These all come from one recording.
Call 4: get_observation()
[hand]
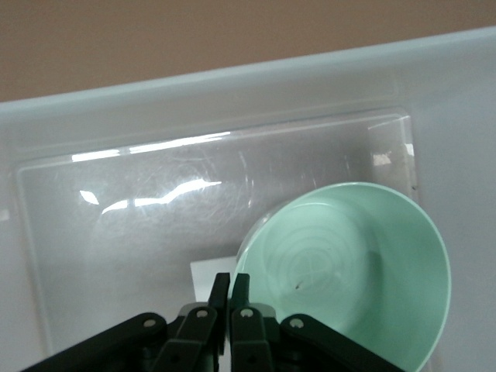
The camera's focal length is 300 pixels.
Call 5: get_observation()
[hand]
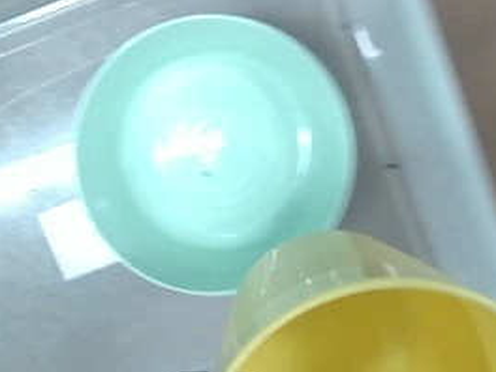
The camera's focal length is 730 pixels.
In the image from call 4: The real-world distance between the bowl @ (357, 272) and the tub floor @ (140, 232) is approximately 0.154 meters.
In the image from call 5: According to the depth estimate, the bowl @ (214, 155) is 0.354 meters from the camera.
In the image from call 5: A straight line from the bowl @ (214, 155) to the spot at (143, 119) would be 0.038 meters long.
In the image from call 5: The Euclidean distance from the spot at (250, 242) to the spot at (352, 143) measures 0.069 meters.
